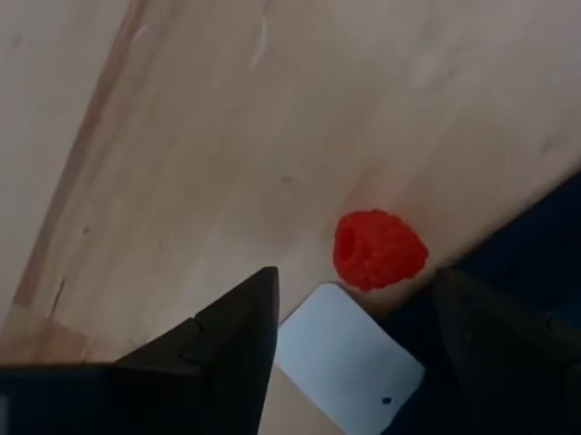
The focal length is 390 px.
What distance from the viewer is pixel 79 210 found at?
0.433ft

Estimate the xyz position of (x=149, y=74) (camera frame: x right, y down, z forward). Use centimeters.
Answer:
(-4.1, -4.2, 11.7)

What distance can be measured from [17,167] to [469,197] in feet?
0.469

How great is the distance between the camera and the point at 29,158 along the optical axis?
12.8cm

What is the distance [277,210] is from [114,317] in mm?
72

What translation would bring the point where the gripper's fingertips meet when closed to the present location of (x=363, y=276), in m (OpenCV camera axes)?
(0.003, -0.002, 0.009)

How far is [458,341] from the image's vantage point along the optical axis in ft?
0.294

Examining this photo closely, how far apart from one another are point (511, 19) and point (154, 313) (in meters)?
0.147

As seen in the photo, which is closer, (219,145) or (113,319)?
(219,145)

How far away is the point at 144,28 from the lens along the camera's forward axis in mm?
113

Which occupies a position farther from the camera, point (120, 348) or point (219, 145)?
point (120, 348)

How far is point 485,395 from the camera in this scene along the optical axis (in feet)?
0.254

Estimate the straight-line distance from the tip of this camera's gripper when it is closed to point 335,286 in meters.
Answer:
0.026

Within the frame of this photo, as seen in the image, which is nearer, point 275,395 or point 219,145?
point 219,145

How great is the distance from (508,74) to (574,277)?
64 mm

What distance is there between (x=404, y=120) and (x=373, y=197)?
0.084ft

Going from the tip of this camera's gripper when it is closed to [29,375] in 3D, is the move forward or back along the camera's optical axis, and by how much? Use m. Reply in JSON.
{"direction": "back", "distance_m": 0.071}

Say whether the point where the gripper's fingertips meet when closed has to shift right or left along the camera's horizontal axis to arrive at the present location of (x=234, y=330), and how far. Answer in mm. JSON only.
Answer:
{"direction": "left", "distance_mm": 29}

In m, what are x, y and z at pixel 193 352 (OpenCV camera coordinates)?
(-0.015, 0.021, 0.063)

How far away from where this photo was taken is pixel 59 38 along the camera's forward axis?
116 mm

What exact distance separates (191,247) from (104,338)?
0.167 feet

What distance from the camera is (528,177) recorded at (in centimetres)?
11.8

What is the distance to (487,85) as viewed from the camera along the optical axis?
11.1 centimetres

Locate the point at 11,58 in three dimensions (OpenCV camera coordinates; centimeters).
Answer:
(-8.0, -4.6, 11.9)

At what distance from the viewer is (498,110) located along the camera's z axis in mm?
112
